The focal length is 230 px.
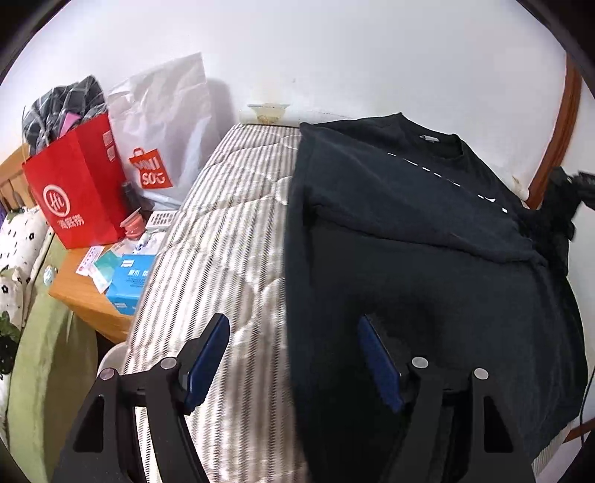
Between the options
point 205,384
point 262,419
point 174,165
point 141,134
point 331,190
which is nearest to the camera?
point 205,384

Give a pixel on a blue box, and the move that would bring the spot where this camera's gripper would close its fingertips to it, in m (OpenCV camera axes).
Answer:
(128,284), offset (-0.249, 0.006, 0.150)

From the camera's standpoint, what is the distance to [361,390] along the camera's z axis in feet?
0.418

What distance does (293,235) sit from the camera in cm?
18.3

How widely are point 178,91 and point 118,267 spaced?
324 millimetres

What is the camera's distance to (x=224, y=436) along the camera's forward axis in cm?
10.6

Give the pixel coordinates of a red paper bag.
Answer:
(78, 193)

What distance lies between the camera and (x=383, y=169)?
286 mm

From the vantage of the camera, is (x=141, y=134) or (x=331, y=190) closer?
(x=331, y=190)

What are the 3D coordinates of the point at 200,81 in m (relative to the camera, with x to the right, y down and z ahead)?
(-0.173, -0.329, 0.309)

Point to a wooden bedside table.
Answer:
(89, 297)

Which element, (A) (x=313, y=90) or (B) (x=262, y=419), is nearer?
(B) (x=262, y=419)

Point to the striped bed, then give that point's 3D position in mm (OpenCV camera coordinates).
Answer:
(227, 242), at (-62, -15, 207)

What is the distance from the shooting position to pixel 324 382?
12.9cm

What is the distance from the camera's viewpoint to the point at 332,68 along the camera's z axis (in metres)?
0.339

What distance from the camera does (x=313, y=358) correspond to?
0.137 meters

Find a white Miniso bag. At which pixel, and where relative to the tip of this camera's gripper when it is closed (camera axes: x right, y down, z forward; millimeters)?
[160, 138], offset (-239, -250, 190)

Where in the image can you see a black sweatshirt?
(428, 260)

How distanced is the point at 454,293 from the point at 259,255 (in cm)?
18.6

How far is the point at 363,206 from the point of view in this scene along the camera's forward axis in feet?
0.739

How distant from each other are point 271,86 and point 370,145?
0.240m

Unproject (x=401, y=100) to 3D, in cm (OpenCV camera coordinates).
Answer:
(23.4, -34.1, 37.1)

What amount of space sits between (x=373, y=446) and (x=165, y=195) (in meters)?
0.512
